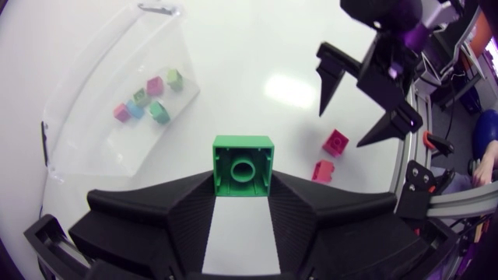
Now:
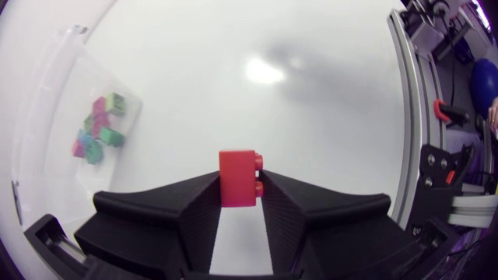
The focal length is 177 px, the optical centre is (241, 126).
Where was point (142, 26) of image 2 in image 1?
[198, 26]
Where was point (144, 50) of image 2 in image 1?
[201, 48]
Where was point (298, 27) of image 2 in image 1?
hidden
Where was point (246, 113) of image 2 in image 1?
[287, 117]
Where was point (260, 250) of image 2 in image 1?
hidden
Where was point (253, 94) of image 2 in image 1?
[293, 104]
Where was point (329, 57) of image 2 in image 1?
[350, 88]
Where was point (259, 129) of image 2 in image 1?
[295, 130]
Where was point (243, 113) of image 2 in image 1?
[284, 116]
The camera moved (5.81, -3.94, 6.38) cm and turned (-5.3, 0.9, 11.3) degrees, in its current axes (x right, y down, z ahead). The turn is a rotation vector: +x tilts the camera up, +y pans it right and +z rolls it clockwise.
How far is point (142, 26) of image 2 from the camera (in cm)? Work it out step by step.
Same point in image 1: (198, 26)
Lens distortion: too large to triangulate
Depth by eye: about 31.9 cm
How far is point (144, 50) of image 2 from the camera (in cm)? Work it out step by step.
Same point in image 1: (201, 48)
Lens distortion: too large to triangulate
Depth by eye: about 29.0 cm
